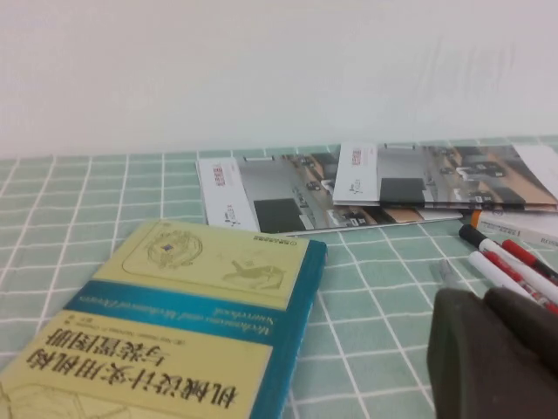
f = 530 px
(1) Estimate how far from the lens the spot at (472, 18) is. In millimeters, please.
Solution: The camera is 745mm from the spot at (472, 18).
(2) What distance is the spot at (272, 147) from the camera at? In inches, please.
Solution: Maybe 31.4in.
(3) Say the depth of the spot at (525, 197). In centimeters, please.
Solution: Estimated at 60.3cm.
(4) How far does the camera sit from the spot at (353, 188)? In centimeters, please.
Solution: Depth: 65.0cm.
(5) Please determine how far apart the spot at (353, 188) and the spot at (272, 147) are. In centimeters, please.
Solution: Around 19.1cm, point to point.
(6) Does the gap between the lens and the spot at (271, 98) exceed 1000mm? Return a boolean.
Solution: False
